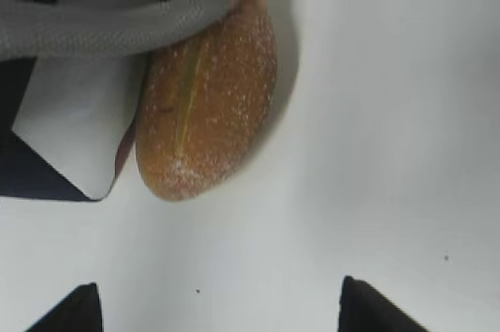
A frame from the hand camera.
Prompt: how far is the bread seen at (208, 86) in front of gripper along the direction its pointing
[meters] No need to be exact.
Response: 0.13

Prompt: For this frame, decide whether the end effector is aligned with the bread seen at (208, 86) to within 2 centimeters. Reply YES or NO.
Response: NO.

